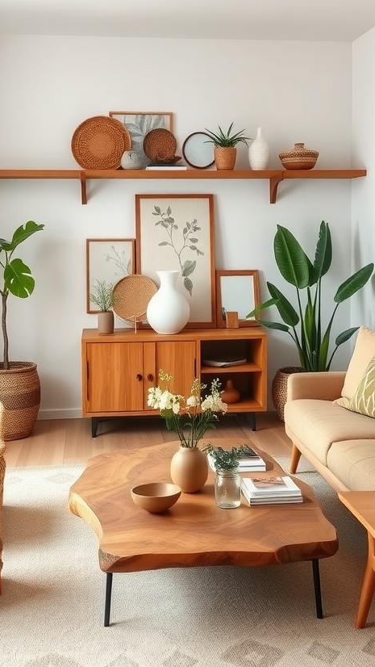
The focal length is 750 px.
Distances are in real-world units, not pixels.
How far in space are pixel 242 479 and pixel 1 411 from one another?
1050 millimetres

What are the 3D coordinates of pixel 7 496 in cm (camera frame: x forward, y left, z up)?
(382, 91, -82)

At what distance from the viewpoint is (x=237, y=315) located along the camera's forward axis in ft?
16.9

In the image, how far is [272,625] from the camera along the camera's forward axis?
2556mm

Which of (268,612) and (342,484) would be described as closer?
(268,612)

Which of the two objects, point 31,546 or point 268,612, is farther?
point 31,546

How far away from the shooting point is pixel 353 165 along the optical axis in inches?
208

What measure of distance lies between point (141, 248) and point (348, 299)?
1563mm

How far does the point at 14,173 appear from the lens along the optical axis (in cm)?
477

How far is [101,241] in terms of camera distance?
5157mm

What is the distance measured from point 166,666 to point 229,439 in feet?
4.88

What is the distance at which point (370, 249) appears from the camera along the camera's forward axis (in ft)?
16.6

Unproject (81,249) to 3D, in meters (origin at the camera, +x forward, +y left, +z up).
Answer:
(5.16, 0.73, 0.58)

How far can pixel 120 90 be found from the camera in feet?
16.5

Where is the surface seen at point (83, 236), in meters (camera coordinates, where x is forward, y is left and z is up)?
(5.15, 0.72, 0.67)

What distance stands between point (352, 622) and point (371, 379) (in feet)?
4.31

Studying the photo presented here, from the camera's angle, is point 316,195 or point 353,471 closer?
point 353,471

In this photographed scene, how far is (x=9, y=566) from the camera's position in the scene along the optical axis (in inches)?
120

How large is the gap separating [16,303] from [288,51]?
8.45 feet

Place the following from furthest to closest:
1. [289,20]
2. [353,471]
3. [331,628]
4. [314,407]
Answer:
[289,20] > [314,407] > [353,471] > [331,628]

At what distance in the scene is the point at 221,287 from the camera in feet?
17.2

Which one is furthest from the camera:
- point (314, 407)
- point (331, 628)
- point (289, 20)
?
point (289, 20)

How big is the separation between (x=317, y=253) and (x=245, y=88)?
1261 millimetres
